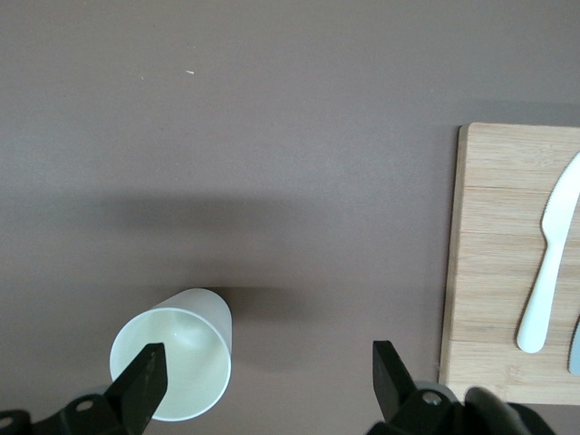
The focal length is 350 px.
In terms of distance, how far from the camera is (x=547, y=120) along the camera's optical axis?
0.298 meters

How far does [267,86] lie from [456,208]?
188 millimetres

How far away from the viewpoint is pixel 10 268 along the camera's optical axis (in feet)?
0.958

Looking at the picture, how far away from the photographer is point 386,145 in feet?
0.968

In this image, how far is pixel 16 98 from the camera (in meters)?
0.282

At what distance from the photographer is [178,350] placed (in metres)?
0.287

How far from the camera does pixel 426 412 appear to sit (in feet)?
0.318

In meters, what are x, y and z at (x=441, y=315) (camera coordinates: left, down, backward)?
(-0.132, 0.086, -0.308)

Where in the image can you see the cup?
[173,363]

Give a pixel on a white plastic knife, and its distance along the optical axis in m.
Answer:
(549, 264), 0.289 m

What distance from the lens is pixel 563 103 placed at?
0.975 ft

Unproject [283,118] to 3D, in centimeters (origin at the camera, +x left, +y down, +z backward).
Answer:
(0.7, -8.3, -29.1)

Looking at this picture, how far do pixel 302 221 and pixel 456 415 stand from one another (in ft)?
0.687

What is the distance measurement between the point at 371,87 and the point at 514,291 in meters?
0.210

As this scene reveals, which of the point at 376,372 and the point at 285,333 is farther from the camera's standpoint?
the point at 285,333

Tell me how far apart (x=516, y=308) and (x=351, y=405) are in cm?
16.5

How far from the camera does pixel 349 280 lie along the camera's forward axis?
0.303 m

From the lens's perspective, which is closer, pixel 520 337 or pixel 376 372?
pixel 376 372
